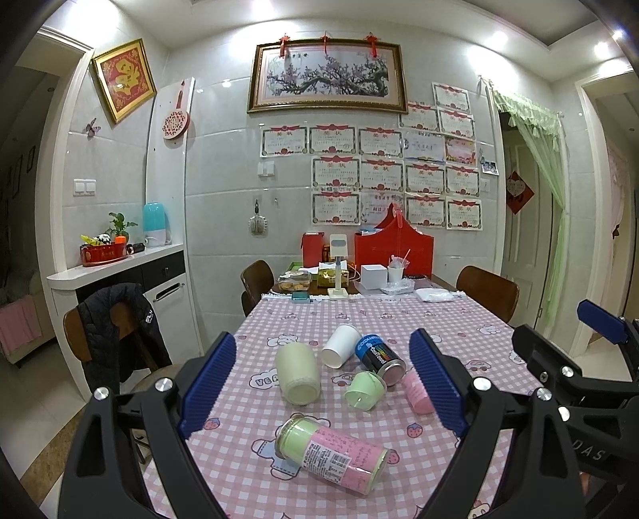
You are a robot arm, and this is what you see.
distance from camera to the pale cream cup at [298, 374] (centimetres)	37.8
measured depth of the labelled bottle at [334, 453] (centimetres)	22.0
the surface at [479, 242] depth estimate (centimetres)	137.5
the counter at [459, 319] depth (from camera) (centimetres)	68.6
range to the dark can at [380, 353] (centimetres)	43.6
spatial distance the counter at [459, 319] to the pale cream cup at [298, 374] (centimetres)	56.9
